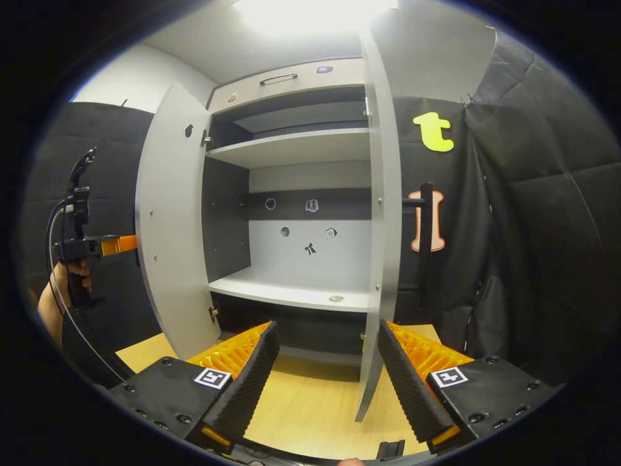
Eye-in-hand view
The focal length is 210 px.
**How far does the shoe cabinet at pixel (294, 194) lie from the point of view of this shot in cm? Use a full sentence.**
Measured from the camera, the shoe cabinet at pixel (294, 194) is 76.3 cm away.

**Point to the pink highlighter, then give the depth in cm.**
This image doesn't seem to have a pink highlighter in it.

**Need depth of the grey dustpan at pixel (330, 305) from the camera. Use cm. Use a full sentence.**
I can't answer that: there isn't a grey dustpan in the photo.

